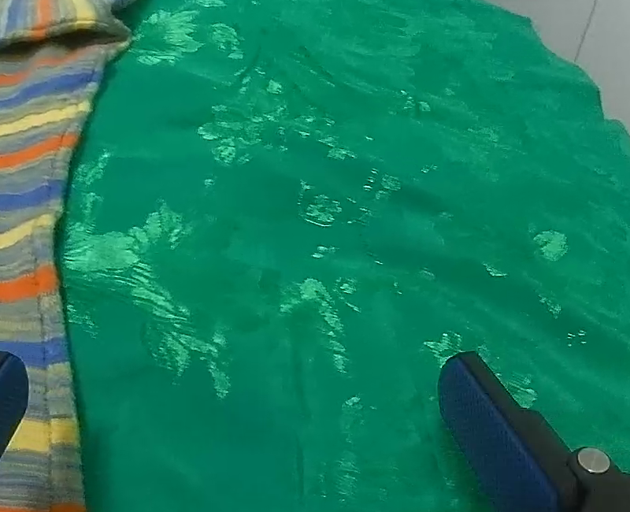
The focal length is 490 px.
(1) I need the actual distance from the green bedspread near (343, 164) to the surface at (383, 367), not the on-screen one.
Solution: Looks like 9.4 centimeters.
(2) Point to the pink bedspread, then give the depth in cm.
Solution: I can't see the pink bedspread here.
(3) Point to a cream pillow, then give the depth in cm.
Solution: I don't see a cream pillow.
